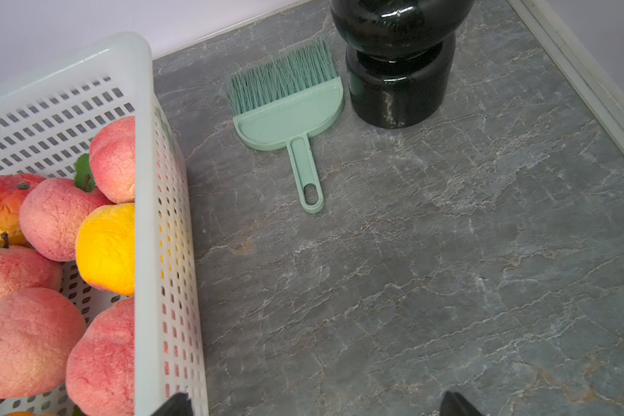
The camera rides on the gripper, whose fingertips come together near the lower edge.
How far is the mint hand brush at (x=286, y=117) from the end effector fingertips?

27.0 cm

